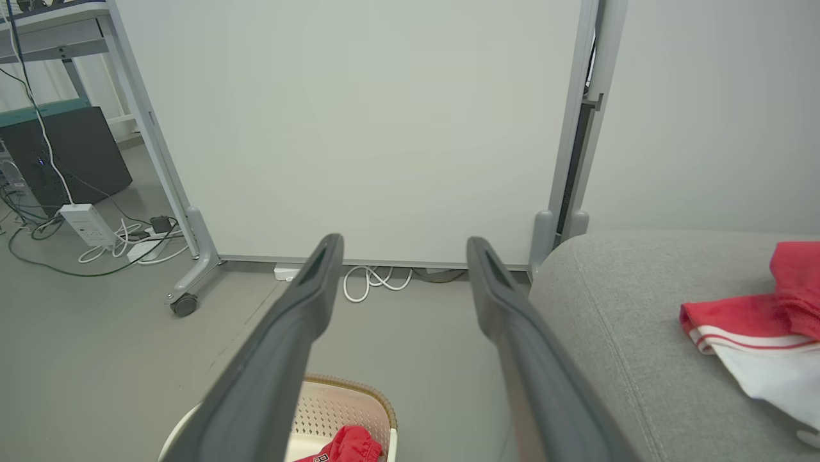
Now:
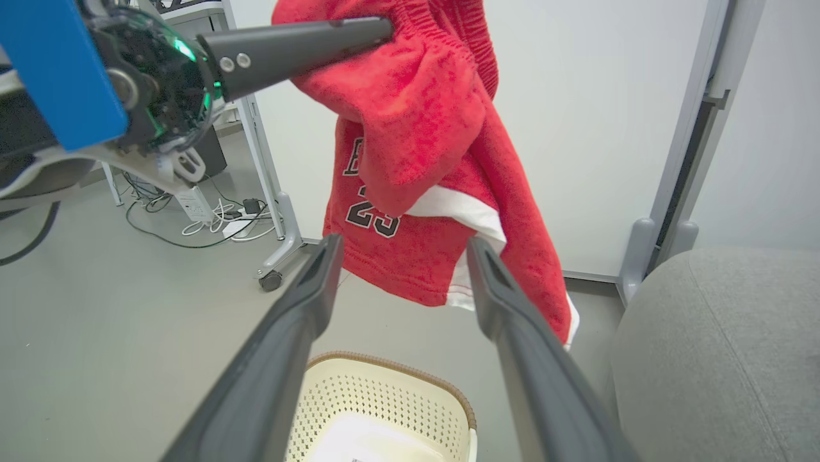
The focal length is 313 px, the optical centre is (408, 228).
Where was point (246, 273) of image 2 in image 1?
[156, 299]
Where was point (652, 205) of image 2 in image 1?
[549, 198]
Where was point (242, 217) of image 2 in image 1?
[150, 237]
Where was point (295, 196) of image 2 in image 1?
[206, 211]
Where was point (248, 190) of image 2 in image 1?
[156, 206]
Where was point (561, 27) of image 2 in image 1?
[456, 37]
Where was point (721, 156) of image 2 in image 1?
[601, 151]
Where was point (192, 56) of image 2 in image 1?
moved
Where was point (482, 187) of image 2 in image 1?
moved
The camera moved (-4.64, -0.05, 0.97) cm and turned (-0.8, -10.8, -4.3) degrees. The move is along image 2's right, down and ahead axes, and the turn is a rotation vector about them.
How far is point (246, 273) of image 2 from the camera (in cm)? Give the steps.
Same point in image 1: (156, 299)
Lens distortion: small
Without the rotation = (156, 299) rotated by (0.8, 10.8, 4.3) degrees = (238, 272)
Parallax in x = 238 - 246 = -8 px, too small to triangulate
Depth by eye ≈ 101.5 cm
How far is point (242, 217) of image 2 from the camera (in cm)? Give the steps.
Same point in image 1: (150, 237)
Lens distortion: small
Without the rotation = (150, 237) rotated by (0.8, 10.8, 4.3) degrees = (237, 217)
Parallax in x = 237 - 242 = -5 px, too small to triangulate
Depth by eye ≈ 133.2 cm
